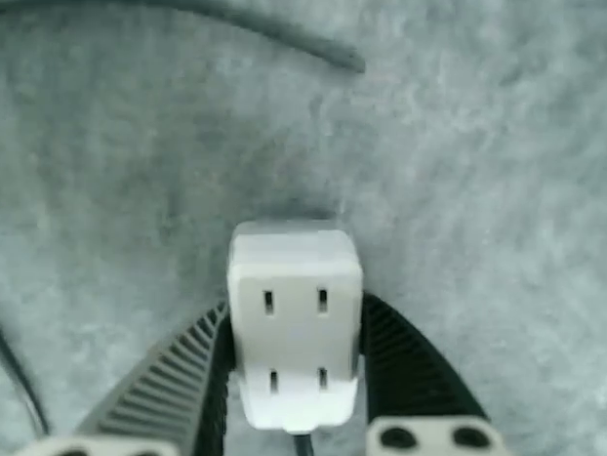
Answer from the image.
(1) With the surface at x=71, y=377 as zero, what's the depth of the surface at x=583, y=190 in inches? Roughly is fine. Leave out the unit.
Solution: -1
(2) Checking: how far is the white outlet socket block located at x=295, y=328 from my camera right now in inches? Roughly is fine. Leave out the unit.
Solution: 4
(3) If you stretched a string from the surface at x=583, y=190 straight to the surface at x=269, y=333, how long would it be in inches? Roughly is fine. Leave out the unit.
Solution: 3
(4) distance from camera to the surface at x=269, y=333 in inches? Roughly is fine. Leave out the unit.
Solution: 4
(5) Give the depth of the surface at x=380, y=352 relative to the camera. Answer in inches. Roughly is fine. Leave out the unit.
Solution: 4
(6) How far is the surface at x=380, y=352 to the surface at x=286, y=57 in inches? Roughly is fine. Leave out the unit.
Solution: 3
